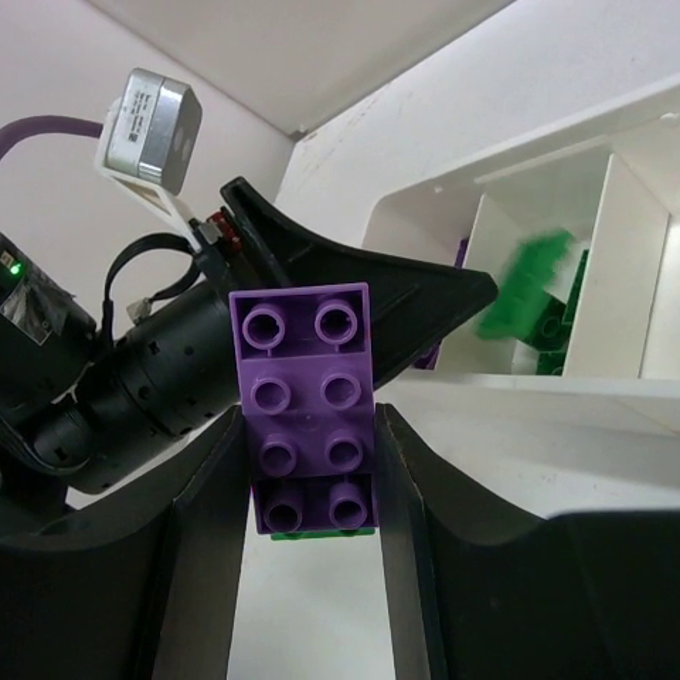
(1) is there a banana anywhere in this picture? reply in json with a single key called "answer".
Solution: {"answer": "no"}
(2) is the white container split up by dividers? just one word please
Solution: yes
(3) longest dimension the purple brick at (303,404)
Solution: I'd put the purple brick at (303,404) at 0.059 metres.
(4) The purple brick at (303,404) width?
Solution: 0.030 metres, roughly.
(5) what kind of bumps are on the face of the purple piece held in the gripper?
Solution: it has rows of round, hollow studs on it.
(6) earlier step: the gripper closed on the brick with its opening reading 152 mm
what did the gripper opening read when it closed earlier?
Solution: the gripper opening read 152 mm.
